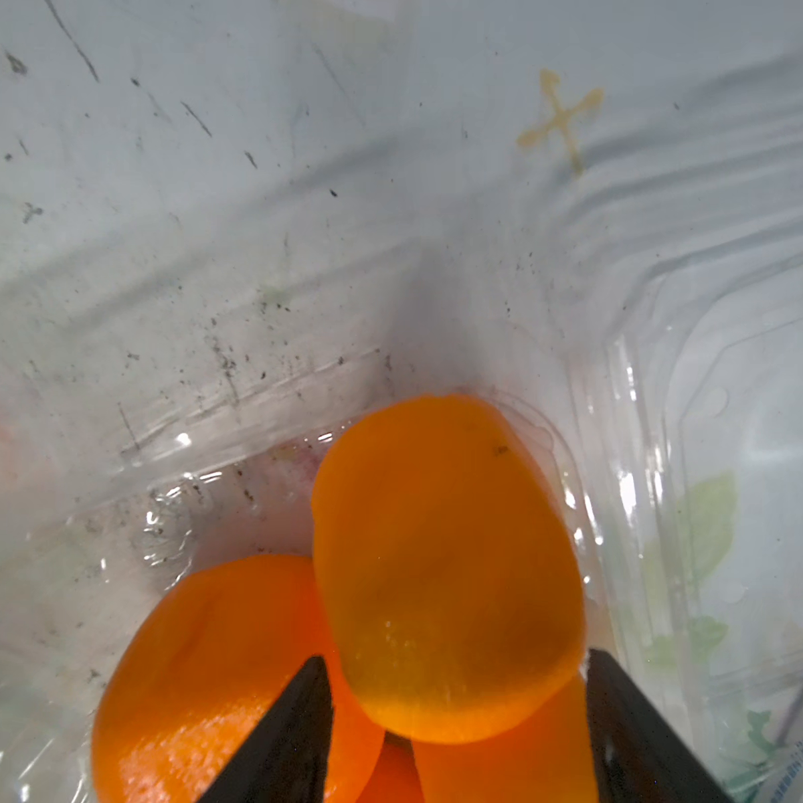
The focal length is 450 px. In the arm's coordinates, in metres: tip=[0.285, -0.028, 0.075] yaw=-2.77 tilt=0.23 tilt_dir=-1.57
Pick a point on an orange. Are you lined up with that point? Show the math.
Orange: pixel (448, 573)
Spot straight below the gripper: (448, 670)
Offset right in the picture ≈ -0.001 m
Offset up in the picture ≈ 0.023 m
Picture right, in the arm's axes = (cos(yaw), sin(yaw)) = (cos(-2.77), sin(-2.77)) = (-0.932, -0.363)
Picture up, in the arm's axes = (-sin(yaw), cos(yaw)) = (0.363, -0.932)
Move = offset right · picture right + offset up · picture up = -0.001 · (-0.932, -0.363) + 0.023 · (0.363, -0.932) = (0.009, -0.021) m
New position = tip + move = (0.285, -0.028) + (0.009, -0.021) = (0.294, -0.049) m
Distance to move = √(0.009² + (-0.021)²) = 0.023 m
Lined up (within 0.02 m)? 0.023 ≥ 0.02, so no
